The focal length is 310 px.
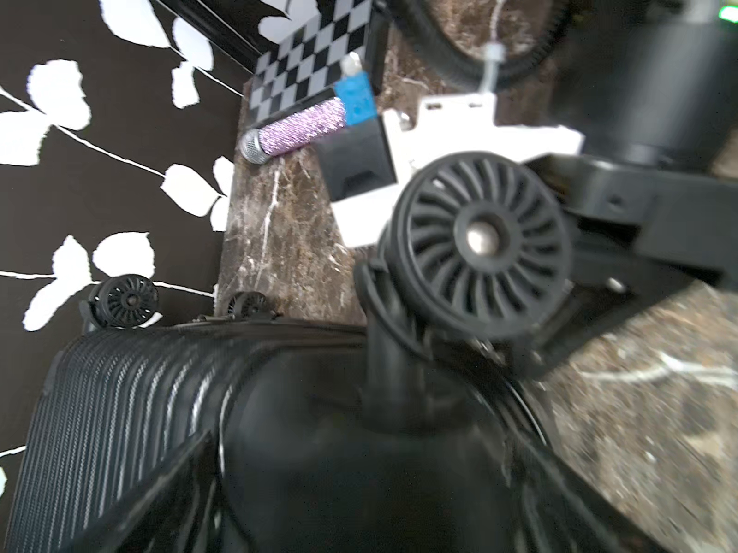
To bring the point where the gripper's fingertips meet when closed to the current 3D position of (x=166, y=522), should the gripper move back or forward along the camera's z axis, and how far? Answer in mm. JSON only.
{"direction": "back", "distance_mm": 25}

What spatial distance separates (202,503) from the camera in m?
0.09

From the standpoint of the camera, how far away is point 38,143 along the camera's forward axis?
0.38m

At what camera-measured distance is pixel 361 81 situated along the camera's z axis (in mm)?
119

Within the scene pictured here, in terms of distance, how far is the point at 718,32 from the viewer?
0.08m

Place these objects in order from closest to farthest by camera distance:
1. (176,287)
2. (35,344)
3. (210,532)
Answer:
(210,532) < (35,344) < (176,287)

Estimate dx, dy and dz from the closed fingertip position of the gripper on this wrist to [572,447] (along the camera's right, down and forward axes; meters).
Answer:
(0.141, 0.060, 0.121)

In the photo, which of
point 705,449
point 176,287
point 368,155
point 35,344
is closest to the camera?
point 368,155

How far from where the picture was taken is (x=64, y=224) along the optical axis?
397 millimetres

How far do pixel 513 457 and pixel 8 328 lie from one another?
0.54 m

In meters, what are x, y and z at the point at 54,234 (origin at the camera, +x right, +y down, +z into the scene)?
(-0.413, -0.052, 0.388)

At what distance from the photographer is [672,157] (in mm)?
93

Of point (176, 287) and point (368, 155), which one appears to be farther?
point (176, 287)

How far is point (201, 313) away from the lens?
534 millimetres

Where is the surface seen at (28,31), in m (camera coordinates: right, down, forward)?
(-0.445, -0.300, 0.378)

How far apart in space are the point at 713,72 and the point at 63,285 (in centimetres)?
58.7

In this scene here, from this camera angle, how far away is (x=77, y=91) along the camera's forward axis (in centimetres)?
41.5

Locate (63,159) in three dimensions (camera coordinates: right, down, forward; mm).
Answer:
(-414, -149, 399)

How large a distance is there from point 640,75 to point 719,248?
0.05 meters

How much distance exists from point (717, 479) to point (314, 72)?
1.701ft

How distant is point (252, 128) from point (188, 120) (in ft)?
0.44

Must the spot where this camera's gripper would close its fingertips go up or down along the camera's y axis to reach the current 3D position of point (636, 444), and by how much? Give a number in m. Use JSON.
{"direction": "down", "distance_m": 0.048}

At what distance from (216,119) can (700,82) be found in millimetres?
666

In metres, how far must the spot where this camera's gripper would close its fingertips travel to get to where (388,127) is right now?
0.10

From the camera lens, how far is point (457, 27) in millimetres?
328
